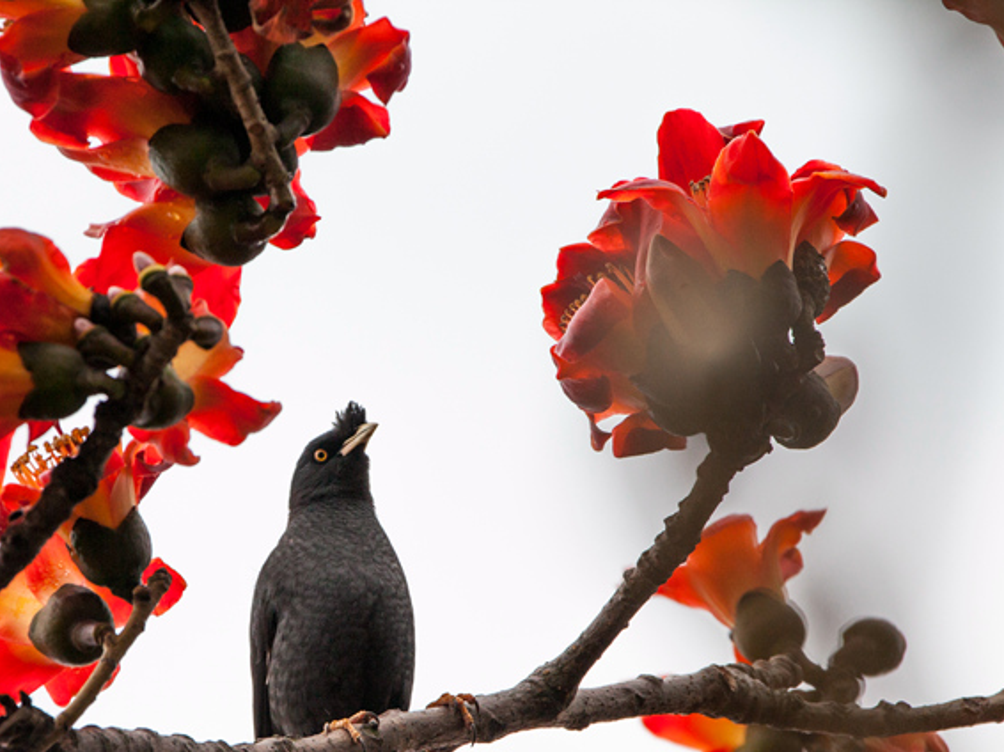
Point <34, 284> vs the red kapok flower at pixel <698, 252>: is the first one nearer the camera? yep
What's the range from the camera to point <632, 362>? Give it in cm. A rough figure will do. 79 cm
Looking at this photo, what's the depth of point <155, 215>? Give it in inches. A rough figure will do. 29 in
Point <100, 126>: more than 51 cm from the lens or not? yep
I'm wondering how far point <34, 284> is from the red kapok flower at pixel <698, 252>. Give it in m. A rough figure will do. 0.29 m
